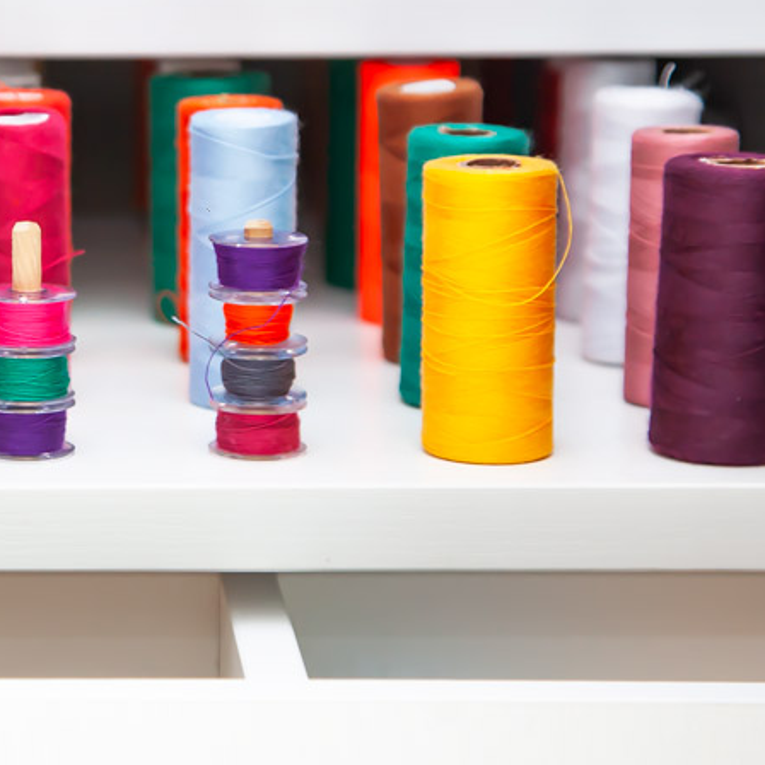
1. How far off is the yellow thread spool at (487,309) from the wound thread at (731,309)?
(A) 26 cm
(B) 15 cm
(C) 5 cm
(D) 9 cm
(C)
2. So how far is the pink thread spool at (651,236) from the green thread spool at (417,159)?
(A) 6 cm
(B) 11 cm
(A)
3. For a two-finger grasp, how wide is the yellow thread spool at (487,309), in centimetres? Round it.
3 cm
4. What depth would a depth sensor at the camera report for the wound thread at (731,309)?
(A) 34 cm
(B) 58 cm
(C) 20 cm
(B)
